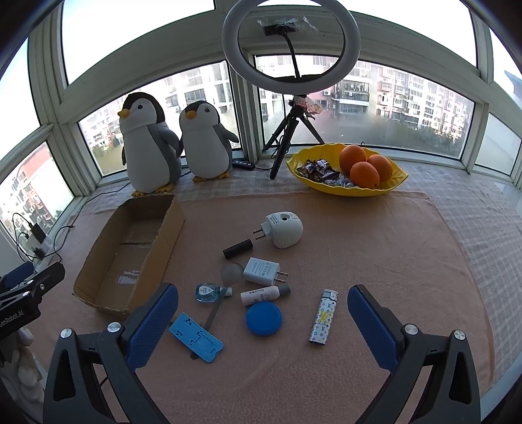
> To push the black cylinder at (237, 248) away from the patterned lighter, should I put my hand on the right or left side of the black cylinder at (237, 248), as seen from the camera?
right
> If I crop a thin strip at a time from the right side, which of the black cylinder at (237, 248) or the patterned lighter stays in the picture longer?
the black cylinder
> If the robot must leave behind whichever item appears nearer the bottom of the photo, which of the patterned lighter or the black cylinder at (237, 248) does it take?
the black cylinder
